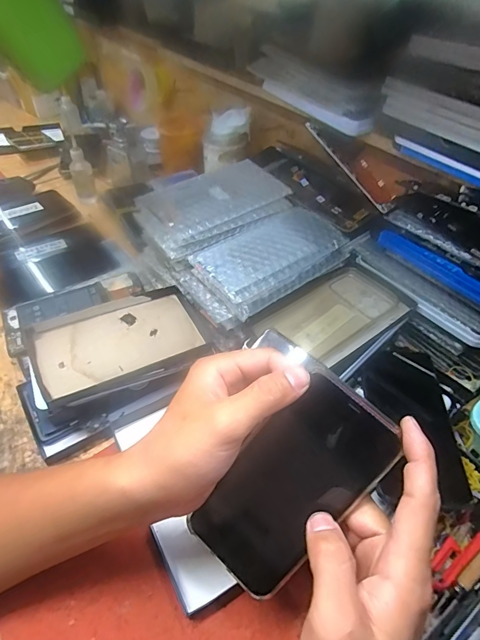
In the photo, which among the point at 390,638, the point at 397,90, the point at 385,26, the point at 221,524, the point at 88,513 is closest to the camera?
the point at 390,638

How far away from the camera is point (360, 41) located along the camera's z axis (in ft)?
1.424

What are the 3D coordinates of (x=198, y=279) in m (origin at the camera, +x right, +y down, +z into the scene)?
(-0.047, -0.045, 0.435)

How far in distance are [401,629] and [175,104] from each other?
0.794m

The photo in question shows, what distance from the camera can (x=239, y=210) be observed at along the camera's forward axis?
44.2cm

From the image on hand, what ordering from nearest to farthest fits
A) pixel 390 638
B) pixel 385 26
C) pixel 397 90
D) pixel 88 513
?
pixel 390 638 < pixel 88 513 < pixel 397 90 < pixel 385 26

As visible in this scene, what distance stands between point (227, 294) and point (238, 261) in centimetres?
4.5

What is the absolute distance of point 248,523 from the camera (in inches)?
10.27

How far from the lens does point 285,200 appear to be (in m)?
0.480

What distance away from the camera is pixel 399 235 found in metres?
0.423

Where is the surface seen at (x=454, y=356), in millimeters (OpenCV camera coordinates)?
(248, 43, 447)

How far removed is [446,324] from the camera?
1.366 feet

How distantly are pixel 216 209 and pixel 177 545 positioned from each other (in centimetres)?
33.4

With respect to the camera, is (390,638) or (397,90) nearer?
(390,638)

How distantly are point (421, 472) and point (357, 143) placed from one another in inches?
16.87

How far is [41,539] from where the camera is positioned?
0.808 feet

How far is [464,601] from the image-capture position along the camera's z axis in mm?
292

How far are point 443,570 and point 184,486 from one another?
236 mm

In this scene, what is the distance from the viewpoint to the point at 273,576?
0.837 ft

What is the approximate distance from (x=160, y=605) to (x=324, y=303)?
1.047 ft

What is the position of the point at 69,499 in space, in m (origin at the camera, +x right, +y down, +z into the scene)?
(-0.106, 0.112, 0.241)

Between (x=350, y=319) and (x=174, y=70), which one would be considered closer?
(x=350, y=319)
